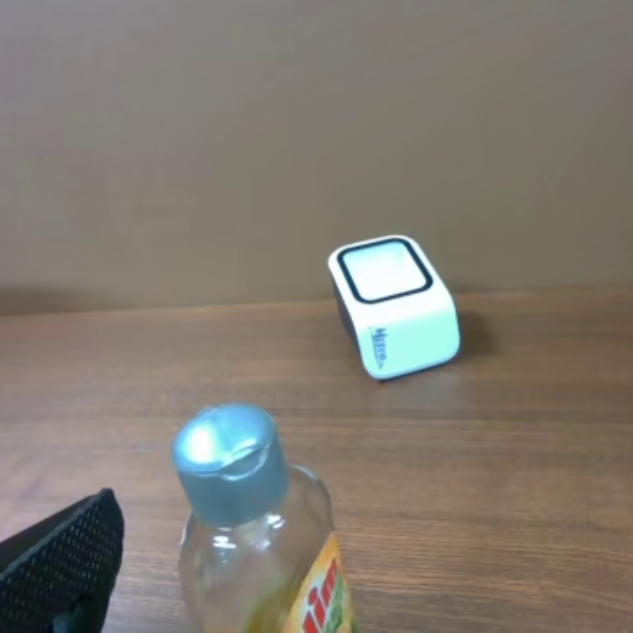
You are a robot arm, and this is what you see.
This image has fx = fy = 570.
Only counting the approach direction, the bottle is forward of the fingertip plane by 0.053 m.
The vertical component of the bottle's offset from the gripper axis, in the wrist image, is 0.078 m down.
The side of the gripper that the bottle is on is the left.
